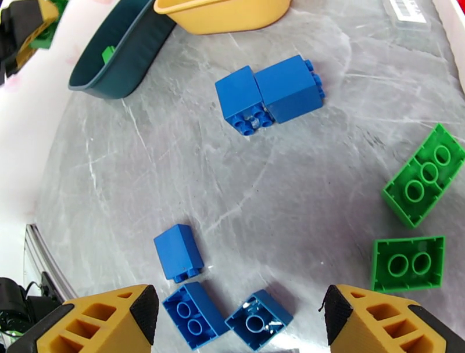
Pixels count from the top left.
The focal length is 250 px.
What's the planar correction from the current tool axis to the yellow container near <199, 16>? Round it. Tell me briefly. Answer: 2 inches to the left and 5 inches up should do it.
State whether the square green brick near <407, 263> appears left or right of the gripper. Tell me briefly. Answer: Right for the square green brick near <407, 263>.
Does the small blue brick near <181, 261> lie closer than 2 inches to the tips of the claw? (yes/no) Answer: No.
Need depth of the square green brick near <407, 263> from the camera. Round it. Tell me briefly. Answer: 4 inches from the camera.
